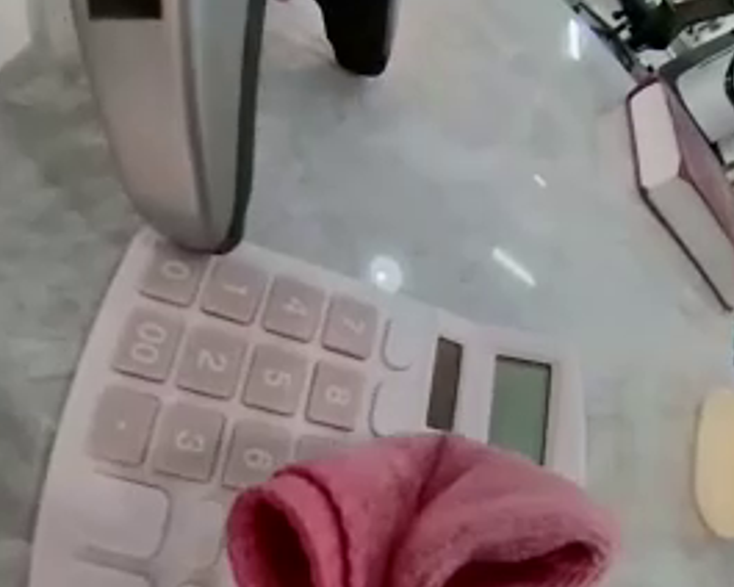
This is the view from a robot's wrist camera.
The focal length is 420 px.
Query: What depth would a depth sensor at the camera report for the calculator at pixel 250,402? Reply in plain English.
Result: The distance from the camera to the calculator at pixel 250,402 is 4.1 in.
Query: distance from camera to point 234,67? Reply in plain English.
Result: In camera coordinates, point 234,67 has a depth of 3.3 in.
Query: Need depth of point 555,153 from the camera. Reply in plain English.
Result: In this image, the depth of point 555,153 is roughly 10.7 in.
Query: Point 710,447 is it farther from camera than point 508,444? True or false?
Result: true
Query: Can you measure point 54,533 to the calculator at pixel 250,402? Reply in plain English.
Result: Going straight from point 54,533 to the calculator at pixel 250,402 covers 2.3 in.
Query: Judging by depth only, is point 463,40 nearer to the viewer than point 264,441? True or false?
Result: false
